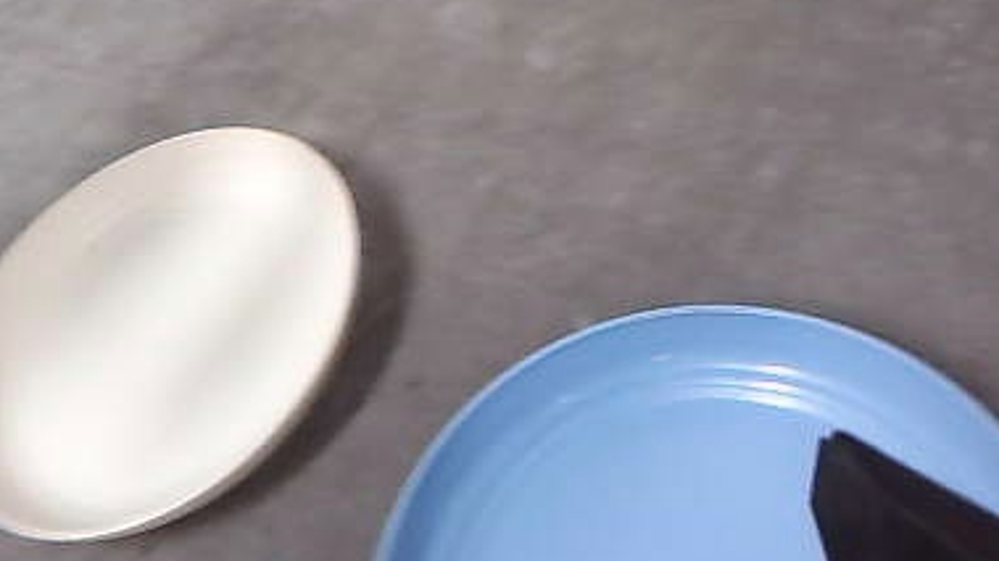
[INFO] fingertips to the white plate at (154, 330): 41.0 centimetres
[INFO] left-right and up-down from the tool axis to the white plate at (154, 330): left 9.8 centimetres; down 17.4 centimetres
